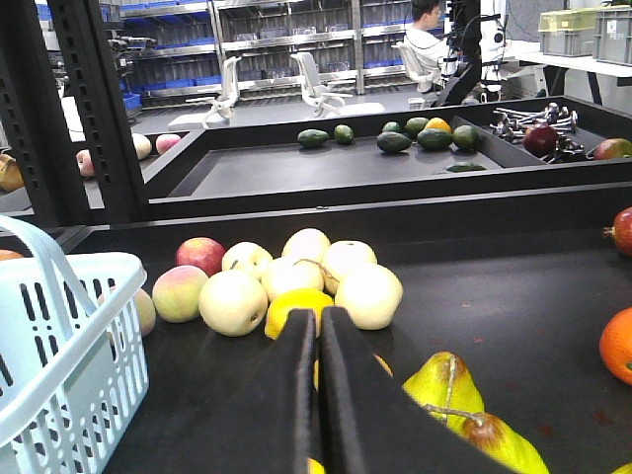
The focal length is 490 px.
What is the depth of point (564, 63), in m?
2.522
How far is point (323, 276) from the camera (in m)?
0.666
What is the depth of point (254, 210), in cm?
93.3
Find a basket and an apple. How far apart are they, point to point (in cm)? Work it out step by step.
Basket: at (73, 369), depth ≈ 38.5 cm
Apple: at (233, 298), depth ≈ 59.9 cm
Difference across the image ≈ 9.1 cm
Depth difference = 59.9 - 38.5 = 21.4 cm
Straight-line distance = √(difference across the image² + depth difference²) = √(9.1² + 21.4²) = 23.3 cm
